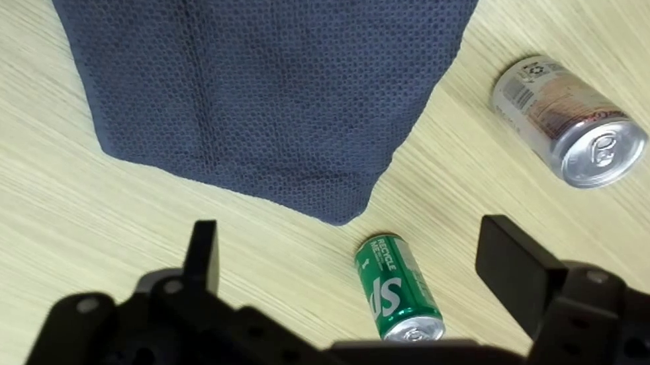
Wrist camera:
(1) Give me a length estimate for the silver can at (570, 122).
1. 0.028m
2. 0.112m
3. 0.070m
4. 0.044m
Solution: 2. 0.112m
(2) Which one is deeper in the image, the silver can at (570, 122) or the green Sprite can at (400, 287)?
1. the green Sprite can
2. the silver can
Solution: 1. the green Sprite can
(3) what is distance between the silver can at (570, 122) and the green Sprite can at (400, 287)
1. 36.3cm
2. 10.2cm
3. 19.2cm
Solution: 3. 19.2cm
